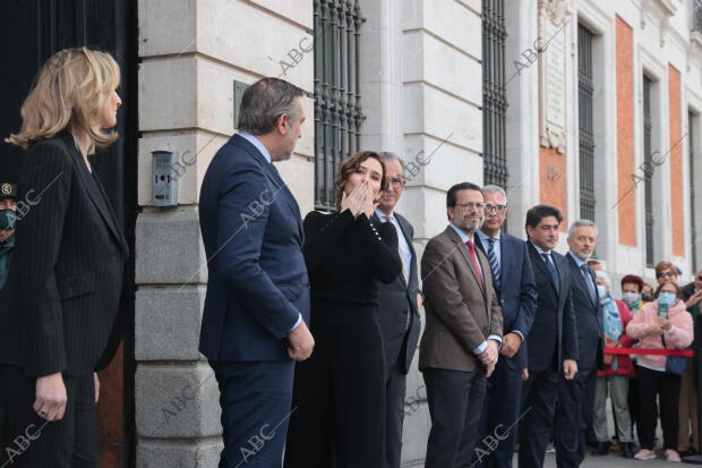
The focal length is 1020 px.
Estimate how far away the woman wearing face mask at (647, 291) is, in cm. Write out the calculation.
Edge pixels: (645, 282), (645, 302)
True size ~ 25.8 cm
Size in the image = 302 - 282 = 20 px
Distance from the camera = focal length * true size / size in the image = 1020 * 25.8 / 20 = 1315.8 cm
